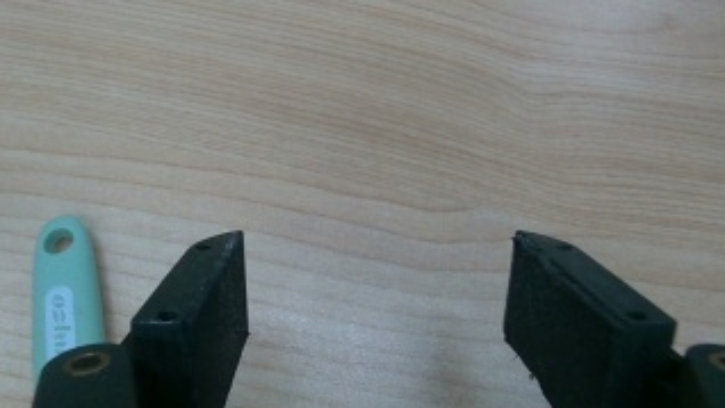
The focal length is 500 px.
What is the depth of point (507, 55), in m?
0.17
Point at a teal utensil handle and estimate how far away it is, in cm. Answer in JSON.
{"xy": [67, 297], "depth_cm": 12.5}
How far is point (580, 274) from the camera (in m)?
0.08
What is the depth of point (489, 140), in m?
0.16
